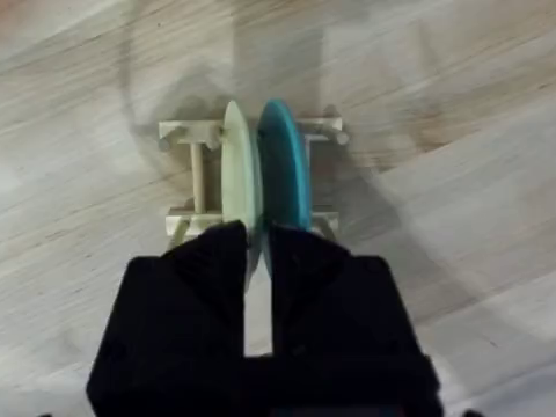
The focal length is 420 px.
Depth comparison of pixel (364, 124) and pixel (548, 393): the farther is pixel (548, 393).
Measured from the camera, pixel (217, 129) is 0.284 m away.
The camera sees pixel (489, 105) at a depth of 0.314 m.
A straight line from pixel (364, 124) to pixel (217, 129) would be 0.107 m long.
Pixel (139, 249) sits 0.323 m from the camera.
